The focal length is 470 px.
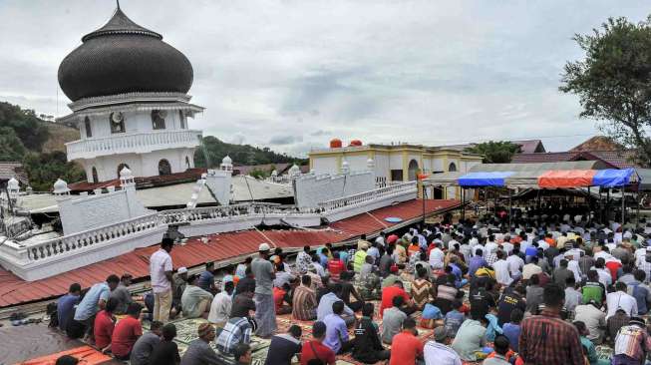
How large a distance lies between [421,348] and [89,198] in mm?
11071

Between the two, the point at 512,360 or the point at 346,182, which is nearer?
the point at 512,360

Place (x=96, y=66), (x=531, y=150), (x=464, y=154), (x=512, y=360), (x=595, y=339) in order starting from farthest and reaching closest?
(x=531, y=150), (x=464, y=154), (x=96, y=66), (x=595, y=339), (x=512, y=360)

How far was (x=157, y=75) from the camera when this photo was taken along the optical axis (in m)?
21.0

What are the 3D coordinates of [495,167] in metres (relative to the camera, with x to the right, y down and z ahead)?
(7.53, -0.68, 20.75)

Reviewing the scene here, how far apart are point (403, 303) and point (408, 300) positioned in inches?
38.6

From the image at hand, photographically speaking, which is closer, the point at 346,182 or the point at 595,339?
the point at 595,339

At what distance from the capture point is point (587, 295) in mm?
8422

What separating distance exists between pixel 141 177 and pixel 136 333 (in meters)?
15.2

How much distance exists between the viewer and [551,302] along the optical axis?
13.5 ft

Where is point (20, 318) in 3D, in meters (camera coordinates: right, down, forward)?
(-6.39, 2.85, 9.84)

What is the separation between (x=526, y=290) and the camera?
27.0 feet

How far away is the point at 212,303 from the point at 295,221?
9615mm

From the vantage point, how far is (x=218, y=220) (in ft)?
52.4

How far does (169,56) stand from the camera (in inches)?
838

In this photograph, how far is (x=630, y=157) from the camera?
25031 millimetres

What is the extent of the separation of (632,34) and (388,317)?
20.7 metres

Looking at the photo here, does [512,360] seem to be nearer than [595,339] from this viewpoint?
Yes

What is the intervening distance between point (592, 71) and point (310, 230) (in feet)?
50.7

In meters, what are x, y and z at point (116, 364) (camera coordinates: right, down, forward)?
(-3.21, 2.79, 7.21)

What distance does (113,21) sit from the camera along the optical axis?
21.7 m

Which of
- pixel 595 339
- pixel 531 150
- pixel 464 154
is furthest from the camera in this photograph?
pixel 531 150

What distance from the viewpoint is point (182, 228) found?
1506 centimetres
